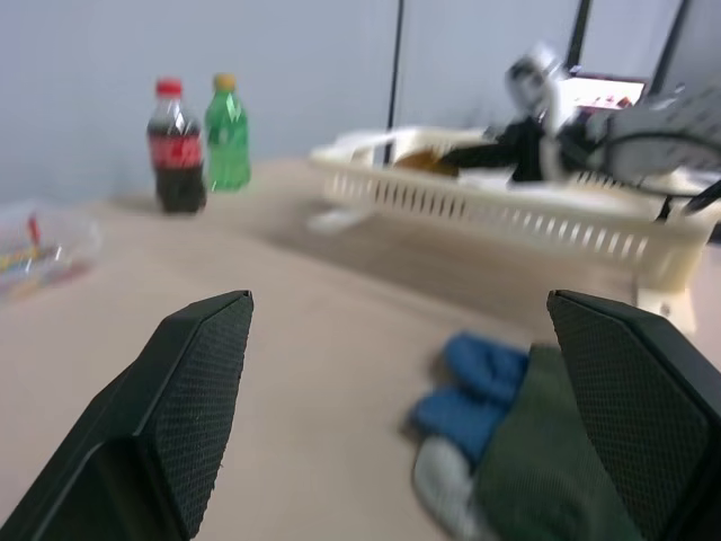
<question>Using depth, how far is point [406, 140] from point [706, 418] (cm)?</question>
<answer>60.4 centimetres</answer>
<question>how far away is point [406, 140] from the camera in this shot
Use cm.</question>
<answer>62.5 centimetres</answer>
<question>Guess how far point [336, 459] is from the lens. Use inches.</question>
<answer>9.4 inches</answer>
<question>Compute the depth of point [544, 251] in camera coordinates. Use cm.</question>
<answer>37.8 centimetres</answer>
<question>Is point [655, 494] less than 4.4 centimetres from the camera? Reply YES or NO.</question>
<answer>NO</answer>
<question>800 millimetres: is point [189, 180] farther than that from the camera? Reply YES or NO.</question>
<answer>NO</answer>
